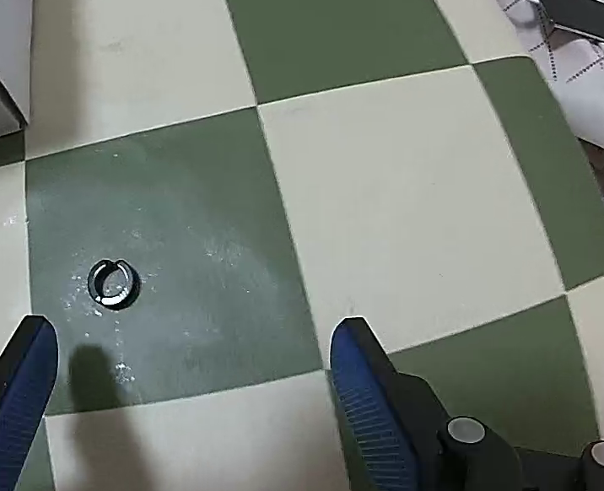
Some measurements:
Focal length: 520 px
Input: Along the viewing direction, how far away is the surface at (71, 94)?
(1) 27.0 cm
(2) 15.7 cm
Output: (2)
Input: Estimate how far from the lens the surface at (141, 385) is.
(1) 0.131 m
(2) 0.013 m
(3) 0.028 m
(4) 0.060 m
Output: (1)
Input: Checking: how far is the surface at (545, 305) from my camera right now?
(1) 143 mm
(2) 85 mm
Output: (1)
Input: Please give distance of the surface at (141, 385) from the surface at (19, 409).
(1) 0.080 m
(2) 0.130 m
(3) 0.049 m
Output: (3)
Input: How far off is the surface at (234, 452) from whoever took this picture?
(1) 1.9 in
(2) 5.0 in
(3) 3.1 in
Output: (2)
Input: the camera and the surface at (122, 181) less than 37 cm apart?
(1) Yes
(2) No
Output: (1)
